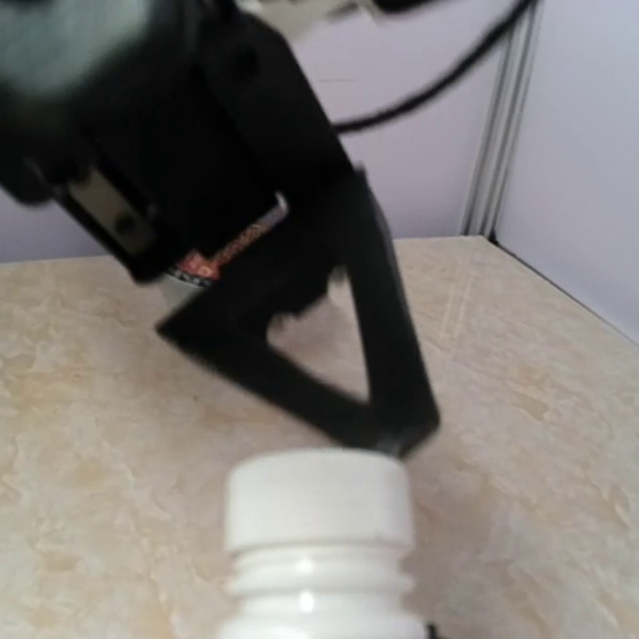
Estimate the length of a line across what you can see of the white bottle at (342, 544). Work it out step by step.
Physical size ≈ 2.4 cm
Opposite edges: (226, 544), (412, 544)
Size in the image = 412 − 226 = 186 px
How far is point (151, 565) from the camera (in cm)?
34.9
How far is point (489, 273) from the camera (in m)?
0.763
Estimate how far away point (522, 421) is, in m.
0.513
